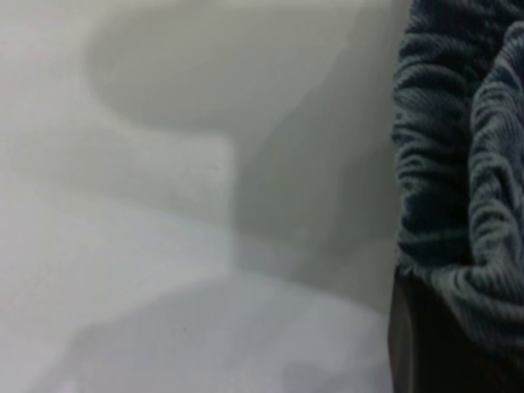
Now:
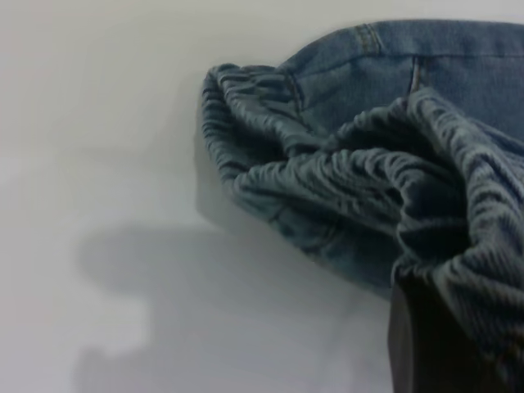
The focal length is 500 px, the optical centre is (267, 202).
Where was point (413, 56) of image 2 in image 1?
out of view
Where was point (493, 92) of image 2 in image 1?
out of view
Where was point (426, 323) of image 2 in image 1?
on the gripper
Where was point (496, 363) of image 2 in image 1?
on the gripper
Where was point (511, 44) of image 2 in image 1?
out of view
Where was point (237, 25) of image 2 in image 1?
out of view
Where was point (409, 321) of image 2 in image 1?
on the gripper
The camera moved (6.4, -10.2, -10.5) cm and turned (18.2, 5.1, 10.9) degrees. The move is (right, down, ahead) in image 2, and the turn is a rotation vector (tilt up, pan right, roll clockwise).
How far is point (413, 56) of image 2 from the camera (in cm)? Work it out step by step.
In image 1: out of view, so can't triangulate
Depth ≈ 30.2 cm
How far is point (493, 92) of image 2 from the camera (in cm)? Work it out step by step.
In image 1: out of view, so can't triangulate
Depth ≈ 30.9 cm
